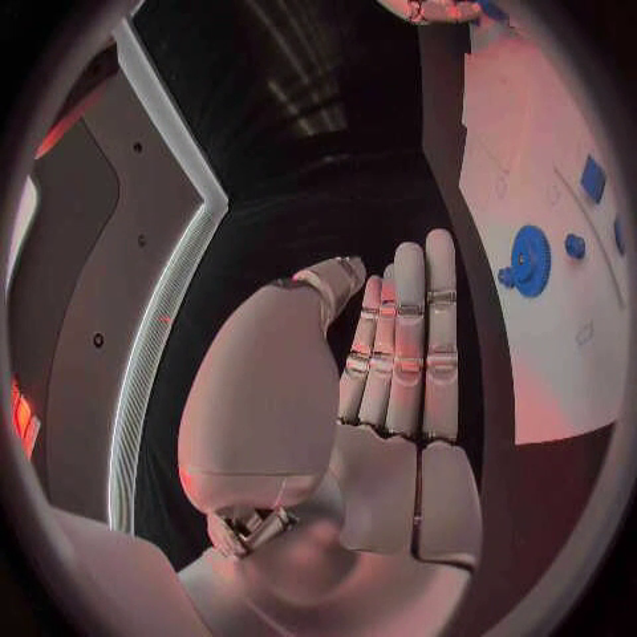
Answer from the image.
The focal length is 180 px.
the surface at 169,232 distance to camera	1133 millimetres.
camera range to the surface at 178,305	1154 millimetres.
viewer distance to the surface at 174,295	1136 millimetres.
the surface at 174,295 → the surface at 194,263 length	280 millimetres.
